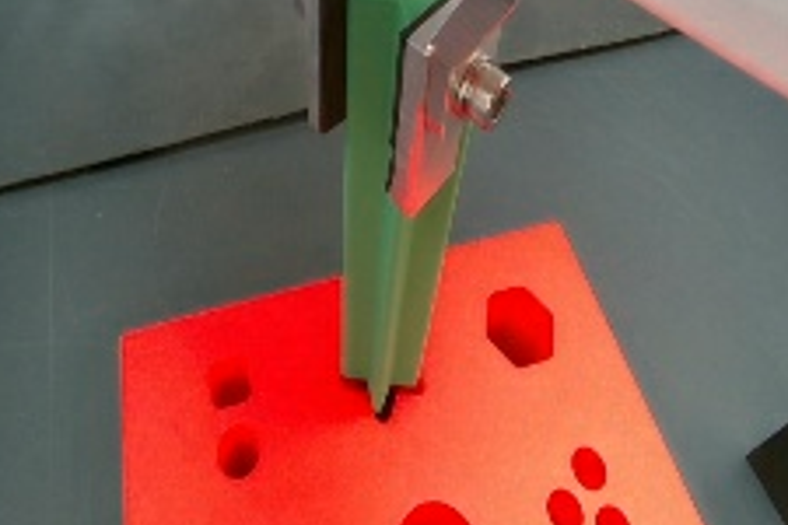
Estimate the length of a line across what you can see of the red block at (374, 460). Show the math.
True size: about 23.6 cm
Endpoints: (124, 460), (670, 460)
Size in the image = 670 - 124 = 546 px
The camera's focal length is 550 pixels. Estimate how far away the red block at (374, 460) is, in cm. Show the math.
Depth = focal length * true size / size in the image = 550 * 23.6 / 546 = 23.8 cm
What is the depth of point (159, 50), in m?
0.360
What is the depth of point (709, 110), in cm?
42.6
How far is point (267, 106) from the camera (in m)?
0.383
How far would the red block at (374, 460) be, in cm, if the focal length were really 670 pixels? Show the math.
Depth = focal length * true size / size in the image = 670 * 23.6 / 546 = 29.0 cm
